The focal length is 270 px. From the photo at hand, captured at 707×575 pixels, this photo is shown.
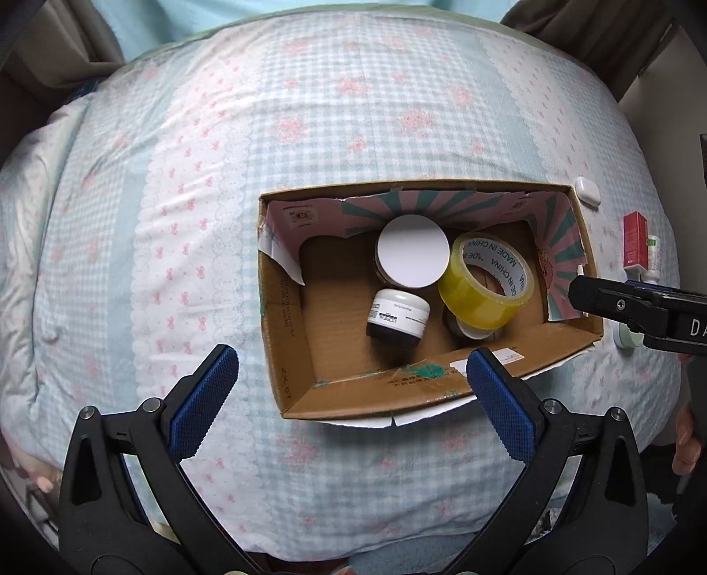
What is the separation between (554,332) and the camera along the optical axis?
0.231 metres

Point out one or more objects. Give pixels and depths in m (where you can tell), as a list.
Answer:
- open cardboard box (292, 319): 0.233 m
- white-lidded round tin (413, 252): 0.239 m
- white earbud case (587, 191)
- small cream jar (398, 316): 0.234 m
- red carton (635, 241)
- yellow tape roll (484, 283)

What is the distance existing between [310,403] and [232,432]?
0.481 ft

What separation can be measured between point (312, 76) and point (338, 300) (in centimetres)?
33.9

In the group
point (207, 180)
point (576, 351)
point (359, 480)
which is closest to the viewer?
point (576, 351)

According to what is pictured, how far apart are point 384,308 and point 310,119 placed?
26.4 centimetres

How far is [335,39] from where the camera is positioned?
1.160 ft

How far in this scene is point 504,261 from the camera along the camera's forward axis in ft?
0.857

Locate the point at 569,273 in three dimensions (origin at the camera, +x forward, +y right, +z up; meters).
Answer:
(0.232, 0.240, -0.003)

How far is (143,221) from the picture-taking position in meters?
0.296

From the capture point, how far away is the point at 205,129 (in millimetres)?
321

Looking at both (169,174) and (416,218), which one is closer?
(416,218)

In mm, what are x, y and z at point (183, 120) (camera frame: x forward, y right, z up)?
(325, -273, 242)

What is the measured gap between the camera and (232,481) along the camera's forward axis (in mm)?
235

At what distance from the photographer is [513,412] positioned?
0.218 feet

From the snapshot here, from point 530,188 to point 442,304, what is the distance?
154mm

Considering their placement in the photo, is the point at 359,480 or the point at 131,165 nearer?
the point at 359,480

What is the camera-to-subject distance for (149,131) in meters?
0.323
